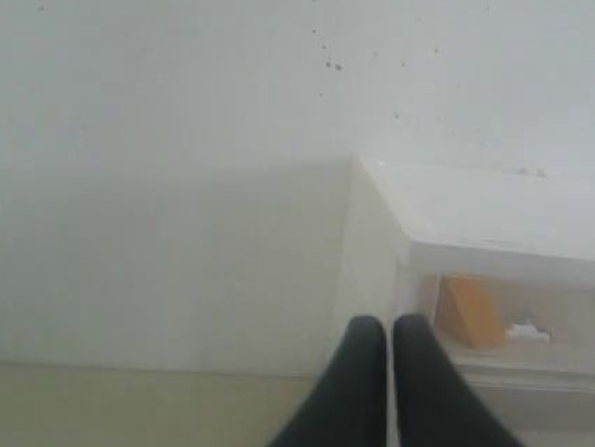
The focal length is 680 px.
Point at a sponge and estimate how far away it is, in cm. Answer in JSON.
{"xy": [469, 311], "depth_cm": 47.7}
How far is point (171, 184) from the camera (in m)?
0.642
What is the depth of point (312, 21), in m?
0.625
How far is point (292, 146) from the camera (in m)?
0.652
